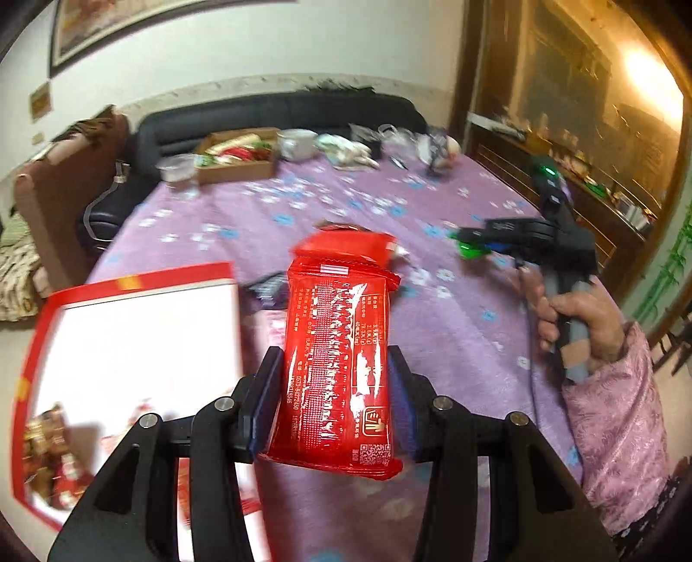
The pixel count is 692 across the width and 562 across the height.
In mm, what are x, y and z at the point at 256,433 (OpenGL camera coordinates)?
(-23, -44, -68)

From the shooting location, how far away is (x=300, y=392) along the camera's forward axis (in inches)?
4.09

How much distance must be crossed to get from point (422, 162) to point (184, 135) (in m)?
1.302

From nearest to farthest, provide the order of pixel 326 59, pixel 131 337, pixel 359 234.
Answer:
pixel 131 337
pixel 359 234
pixel 326 59

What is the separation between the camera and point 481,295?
287 millimetres

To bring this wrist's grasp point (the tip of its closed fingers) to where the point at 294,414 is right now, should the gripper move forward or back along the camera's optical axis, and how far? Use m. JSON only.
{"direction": "back", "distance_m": 0.032}

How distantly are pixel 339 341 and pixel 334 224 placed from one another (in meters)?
0.276

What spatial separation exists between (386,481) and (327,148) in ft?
2.149

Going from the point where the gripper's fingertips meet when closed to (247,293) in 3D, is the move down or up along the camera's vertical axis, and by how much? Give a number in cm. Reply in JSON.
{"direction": "up", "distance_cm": 2.5}

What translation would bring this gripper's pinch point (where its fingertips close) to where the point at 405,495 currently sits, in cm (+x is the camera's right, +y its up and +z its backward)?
(5.0, -11.1, -0.5)

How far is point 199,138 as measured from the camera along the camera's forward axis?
1.194 meters

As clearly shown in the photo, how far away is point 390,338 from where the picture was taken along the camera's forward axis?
24.0 centimetres

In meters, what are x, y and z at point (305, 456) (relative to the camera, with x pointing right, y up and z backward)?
(-0.011, -0.069, -0.090)

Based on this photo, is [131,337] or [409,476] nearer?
[409,476]

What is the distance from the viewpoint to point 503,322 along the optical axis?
258 millimetres

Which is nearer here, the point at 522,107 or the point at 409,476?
the point at 409,476

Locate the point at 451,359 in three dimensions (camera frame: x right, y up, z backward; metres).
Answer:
(0.111, -0.070, -0.224)

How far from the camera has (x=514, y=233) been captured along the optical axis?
0.680 feet

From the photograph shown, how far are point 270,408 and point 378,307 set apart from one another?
0.066 metres

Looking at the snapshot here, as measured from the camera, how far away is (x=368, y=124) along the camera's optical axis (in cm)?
136.3

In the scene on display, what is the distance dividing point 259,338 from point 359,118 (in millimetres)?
1526

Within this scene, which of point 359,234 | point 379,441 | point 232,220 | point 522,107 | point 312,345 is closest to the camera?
point 379,441

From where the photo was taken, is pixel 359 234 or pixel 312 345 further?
pixel 359 234

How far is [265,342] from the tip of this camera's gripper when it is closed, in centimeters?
10.1

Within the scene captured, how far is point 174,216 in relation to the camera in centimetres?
36.3

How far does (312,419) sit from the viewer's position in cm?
9.8

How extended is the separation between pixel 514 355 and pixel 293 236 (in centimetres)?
30.3
